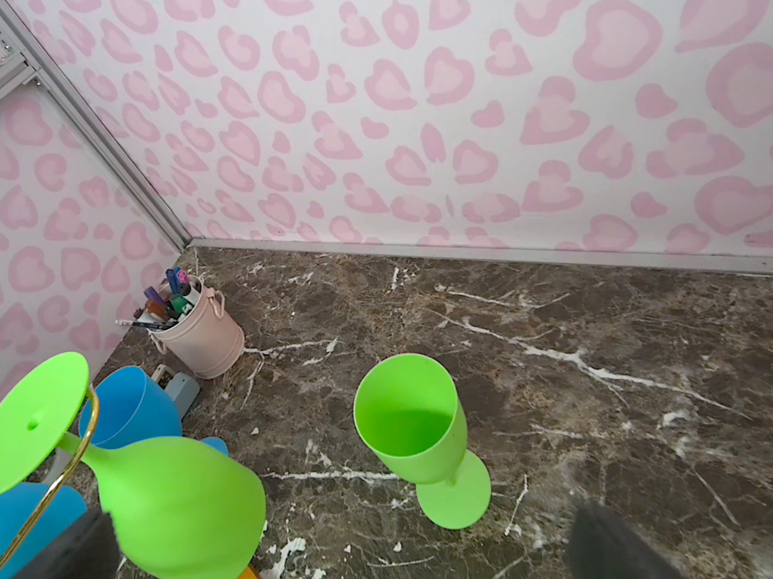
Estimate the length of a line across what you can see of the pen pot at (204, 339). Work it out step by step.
Real span ≈ 9.3 cm
Edge pixels: (183, 361), (224, 304)
Span in the image = sqrt((224 - 183)^2 + (361 - 304)^2) = 70 px
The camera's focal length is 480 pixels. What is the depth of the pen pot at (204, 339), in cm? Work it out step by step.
Depth = focal length * real span / span in the image = 480 * 9.3 / 70 = 63.8 cm
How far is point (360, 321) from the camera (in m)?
0.66
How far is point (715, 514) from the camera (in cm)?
38.7
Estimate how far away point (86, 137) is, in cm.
83.0
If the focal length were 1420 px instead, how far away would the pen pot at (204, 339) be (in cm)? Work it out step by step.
Depth = focal length * real span / span in the image = 1420 * 9.3 / 70 = 188.7 cm
